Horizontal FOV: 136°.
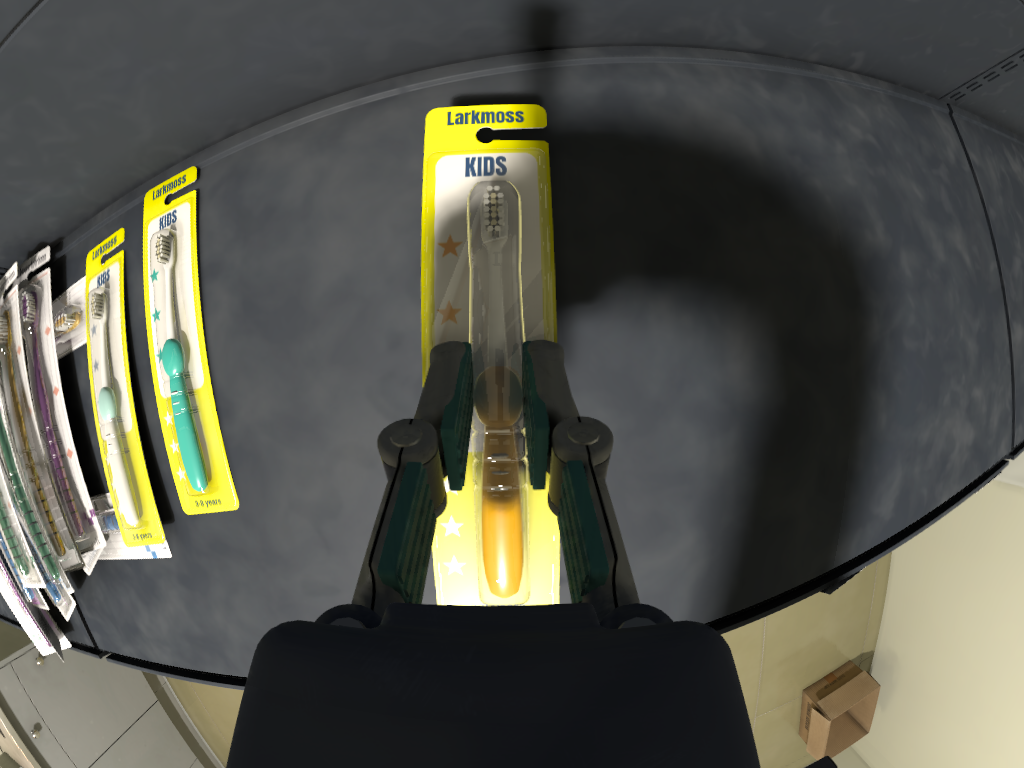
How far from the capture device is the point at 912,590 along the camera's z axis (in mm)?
1073

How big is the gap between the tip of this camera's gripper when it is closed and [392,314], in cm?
9.5

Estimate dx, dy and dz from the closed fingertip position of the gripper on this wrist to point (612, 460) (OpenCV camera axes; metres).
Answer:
(0.054, 0.034, 0.071)

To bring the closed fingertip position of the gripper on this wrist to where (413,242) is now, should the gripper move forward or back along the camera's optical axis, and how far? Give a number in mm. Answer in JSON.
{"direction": "forward", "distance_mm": 67}

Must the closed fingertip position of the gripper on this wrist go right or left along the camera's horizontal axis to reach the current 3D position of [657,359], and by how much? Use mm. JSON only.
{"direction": "right", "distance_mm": 77}

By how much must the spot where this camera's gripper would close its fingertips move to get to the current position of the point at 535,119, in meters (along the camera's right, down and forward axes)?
(0.014, -0.113, 0.018)

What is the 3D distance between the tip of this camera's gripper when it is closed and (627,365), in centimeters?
9.4

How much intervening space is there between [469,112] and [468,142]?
0.015 m

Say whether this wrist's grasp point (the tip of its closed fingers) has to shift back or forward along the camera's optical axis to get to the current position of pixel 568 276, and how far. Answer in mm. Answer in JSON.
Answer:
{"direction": "forward", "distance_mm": 68}

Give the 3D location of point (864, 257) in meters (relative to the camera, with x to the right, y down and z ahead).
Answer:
(0.227, -0.082, 0.205)

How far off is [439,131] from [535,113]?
40 mm

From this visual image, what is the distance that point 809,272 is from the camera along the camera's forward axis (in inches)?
8.09

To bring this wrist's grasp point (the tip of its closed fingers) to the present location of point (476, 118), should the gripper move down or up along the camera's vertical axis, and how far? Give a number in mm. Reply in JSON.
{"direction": "up", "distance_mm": 113}

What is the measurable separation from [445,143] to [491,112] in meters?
0.024

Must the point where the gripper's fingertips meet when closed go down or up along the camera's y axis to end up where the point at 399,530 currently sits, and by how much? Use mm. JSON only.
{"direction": "down", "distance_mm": 25}

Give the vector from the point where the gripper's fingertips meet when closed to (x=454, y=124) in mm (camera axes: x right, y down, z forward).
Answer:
(-19, -111, 18)

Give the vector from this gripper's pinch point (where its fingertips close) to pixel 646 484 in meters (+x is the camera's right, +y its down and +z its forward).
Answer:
(0.073, 0.047, 0.072)

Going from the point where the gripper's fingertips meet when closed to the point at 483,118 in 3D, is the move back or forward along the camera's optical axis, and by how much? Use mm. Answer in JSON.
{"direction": "forward", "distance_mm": 18}

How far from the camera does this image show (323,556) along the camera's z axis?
0.683 feet

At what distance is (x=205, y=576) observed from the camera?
0.683 ft
